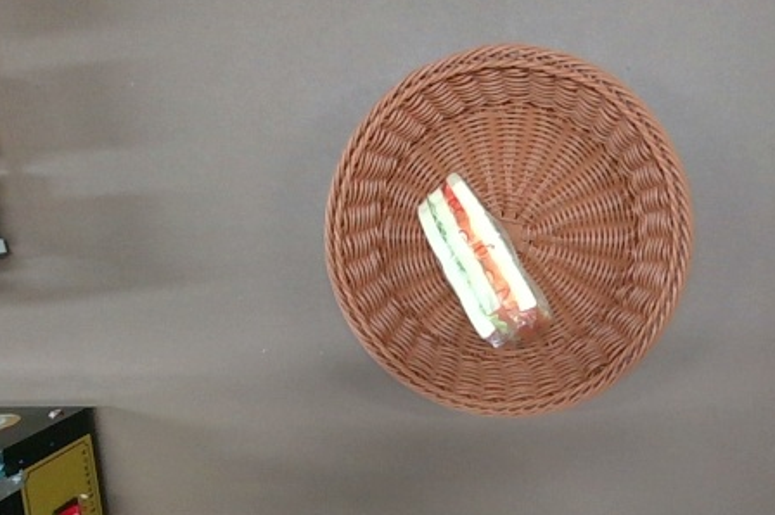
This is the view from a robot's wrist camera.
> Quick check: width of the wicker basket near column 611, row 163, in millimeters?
about 290 millimeters
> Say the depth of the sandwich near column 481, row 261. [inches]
about 19.6 inches
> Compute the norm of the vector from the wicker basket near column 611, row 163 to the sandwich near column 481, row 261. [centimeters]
about 15.4 centimeters
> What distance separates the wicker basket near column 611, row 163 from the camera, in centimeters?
about 56.0 centimeters
